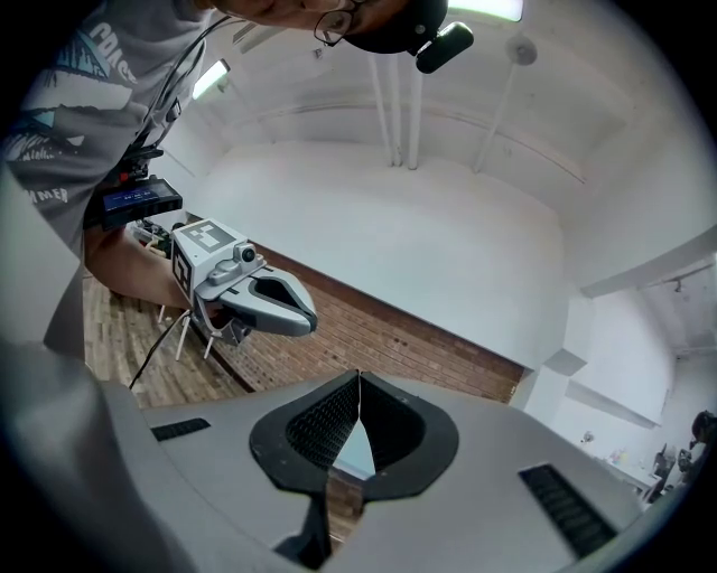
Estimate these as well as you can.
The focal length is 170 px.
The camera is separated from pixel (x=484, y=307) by 106.6 centimetres.
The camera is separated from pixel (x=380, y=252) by 130.4 centimetres.
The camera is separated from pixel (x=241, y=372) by 144.9 centimetres.
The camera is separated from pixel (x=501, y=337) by 99.7 centimetres.
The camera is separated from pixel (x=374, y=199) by 143.0 centimetres.
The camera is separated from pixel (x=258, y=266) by 21.3 centimetres.
